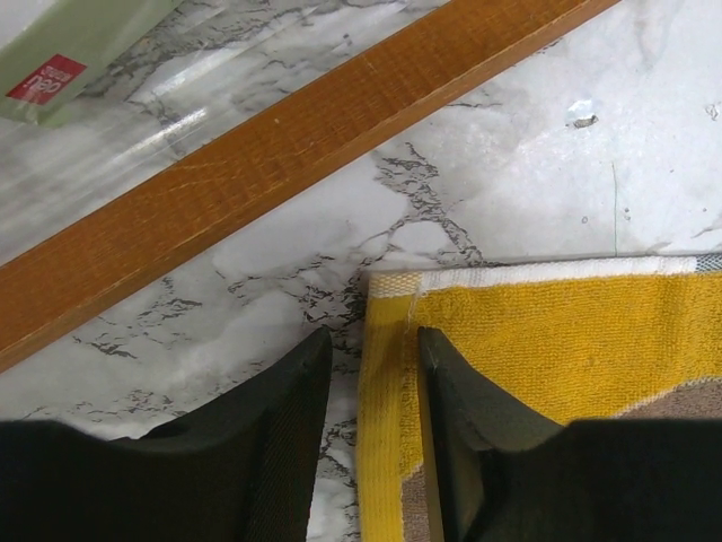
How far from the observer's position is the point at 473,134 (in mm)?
145

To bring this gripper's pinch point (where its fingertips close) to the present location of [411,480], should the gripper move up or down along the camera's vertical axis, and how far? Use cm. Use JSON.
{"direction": "down", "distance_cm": 5.2}

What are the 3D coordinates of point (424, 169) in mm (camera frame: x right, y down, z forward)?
(19, -30, 146)

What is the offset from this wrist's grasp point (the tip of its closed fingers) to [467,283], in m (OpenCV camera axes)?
(0.030, -0.016, 0.005)

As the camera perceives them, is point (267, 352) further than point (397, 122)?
Yes

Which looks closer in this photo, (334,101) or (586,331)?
(334,101)

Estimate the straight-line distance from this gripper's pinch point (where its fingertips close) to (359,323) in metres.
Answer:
0.007

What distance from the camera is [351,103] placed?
0.380 feet

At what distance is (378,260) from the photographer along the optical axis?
150mm

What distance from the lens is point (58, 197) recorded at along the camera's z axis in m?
0.135

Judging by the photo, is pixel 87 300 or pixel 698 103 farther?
pixel 698 103

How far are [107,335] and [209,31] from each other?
0.291 ft

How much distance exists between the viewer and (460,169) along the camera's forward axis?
0.482 feet

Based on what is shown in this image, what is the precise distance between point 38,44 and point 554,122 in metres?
0.130

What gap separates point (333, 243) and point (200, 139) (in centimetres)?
4.6

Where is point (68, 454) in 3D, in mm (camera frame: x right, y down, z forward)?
(-21, 13, 36)

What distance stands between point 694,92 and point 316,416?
15.4 cm

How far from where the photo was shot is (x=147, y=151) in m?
0.135

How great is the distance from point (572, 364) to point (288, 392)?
0.113 meters

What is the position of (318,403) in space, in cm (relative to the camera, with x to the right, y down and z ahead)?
(-1.0, 3.3, 12.4)

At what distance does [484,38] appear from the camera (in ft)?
0.378

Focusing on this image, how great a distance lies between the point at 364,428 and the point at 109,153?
110mm

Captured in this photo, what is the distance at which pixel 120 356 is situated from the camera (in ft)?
0.482

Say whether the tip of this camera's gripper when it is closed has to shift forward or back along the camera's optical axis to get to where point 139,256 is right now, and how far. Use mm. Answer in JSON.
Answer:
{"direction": "back", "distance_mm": 33}

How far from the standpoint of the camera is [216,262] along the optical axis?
144 millimetres
